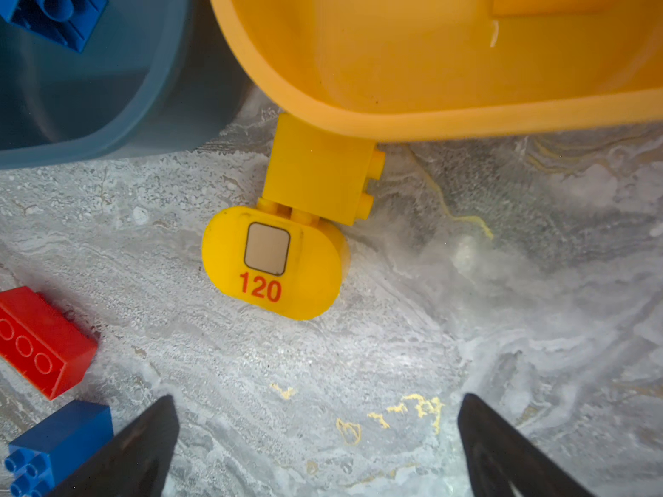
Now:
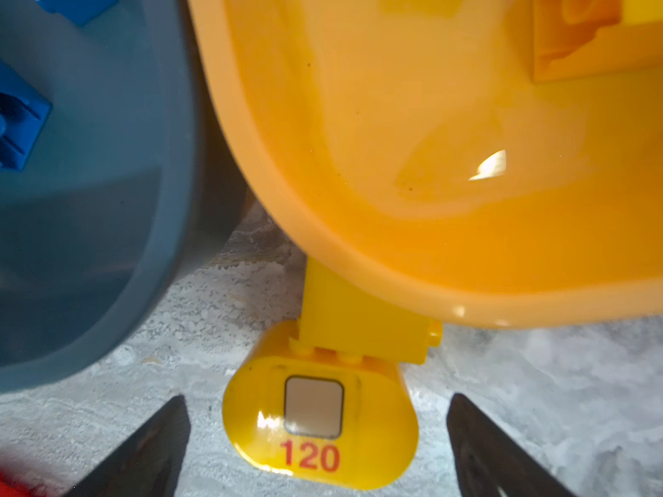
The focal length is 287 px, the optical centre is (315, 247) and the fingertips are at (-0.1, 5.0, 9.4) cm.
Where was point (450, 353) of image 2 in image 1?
[391, 250]
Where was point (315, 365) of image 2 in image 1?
[271, 216]
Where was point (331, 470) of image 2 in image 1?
[274, 300]
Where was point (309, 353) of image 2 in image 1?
[271, 209]
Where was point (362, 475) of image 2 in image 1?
[295, 307]
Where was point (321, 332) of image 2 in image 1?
[279, 189]
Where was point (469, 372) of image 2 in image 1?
[405, 268]
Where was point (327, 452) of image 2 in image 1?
[272, 286]
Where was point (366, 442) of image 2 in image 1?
[302, 282]
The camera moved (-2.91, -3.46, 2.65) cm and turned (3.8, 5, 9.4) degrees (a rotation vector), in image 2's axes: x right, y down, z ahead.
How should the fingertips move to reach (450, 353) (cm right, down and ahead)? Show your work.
Same point in image 1: (391, 250)
Lens distortion: small
Without the rotation = (391, 250) rotated by (-3.8, -5, -9.4) degrees = (366, 259)
Shift in y = 259 - 353 = -94 px
Pixels from centre = 259 - 247 = 12 px
Depth = (focal length * move down - pixels from centre * move ahead) / shift = (287 * (-3.46) - 12 * 2.65) / (-94) = (-993.02 - 31.8) / (-94) = -1024.82 / (-94) = 10.9 cm
Right of the camera ~ 5.1 cm
Down from the camera ~ 3.8 cm
Offset = (right, down, depth) - fingertips = (5.1, 3.8, 10.9) - (-0.1, 5.0, 9.4) = (5.2, -1.2, 1.5) cm
Between the fingers? no
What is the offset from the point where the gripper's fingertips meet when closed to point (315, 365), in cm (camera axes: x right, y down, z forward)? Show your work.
Same point in image 1: (271, 216)
Lens distortion: small, but non-square pixels can throw off triangulation
Estimated depth ~ 9.5 cm
Right of the camera ~ 0.0 cm
Down from the camera ~ 3.6 cm
Offset = (right, down, depth) - fingertips = (0.0, 3.6, 9.5) - (-0.1, 5.0, 9.4) = (0.1, -1.4, 0.1) cm
Between the fingers? maybe
